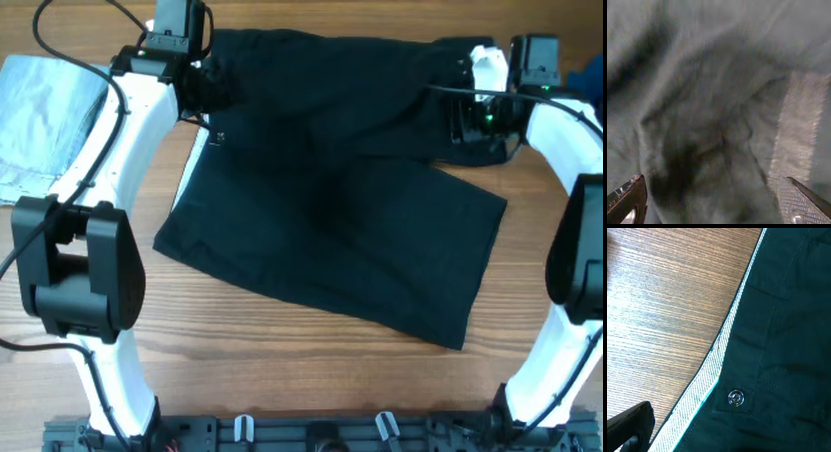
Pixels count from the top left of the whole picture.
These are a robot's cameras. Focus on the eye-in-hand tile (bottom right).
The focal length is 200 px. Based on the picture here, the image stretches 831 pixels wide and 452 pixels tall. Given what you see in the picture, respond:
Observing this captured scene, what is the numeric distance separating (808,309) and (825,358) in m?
0.055

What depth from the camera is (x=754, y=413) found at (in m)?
0.194

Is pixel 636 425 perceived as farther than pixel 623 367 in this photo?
No

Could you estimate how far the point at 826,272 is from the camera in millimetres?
195

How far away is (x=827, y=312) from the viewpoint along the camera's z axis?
0.198 meters

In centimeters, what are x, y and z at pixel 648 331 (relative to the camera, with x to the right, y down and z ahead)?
(-6.5, -0.8, 20.2)

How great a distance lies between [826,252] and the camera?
19.4 cm

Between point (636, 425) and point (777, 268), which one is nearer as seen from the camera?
point (636, 425)

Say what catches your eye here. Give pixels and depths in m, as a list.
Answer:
- waistband (752, 352): 0.193 m

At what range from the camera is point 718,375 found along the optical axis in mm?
192

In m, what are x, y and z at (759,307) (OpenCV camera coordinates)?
(0.039, -0.032, 0.194)

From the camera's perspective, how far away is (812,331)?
0.197 m

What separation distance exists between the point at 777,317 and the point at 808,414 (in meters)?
0.106

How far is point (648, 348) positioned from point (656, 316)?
0.031 m

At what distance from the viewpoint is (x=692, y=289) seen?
20.2 cm

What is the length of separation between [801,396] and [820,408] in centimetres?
2.7

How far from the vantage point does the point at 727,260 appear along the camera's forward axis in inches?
7.98
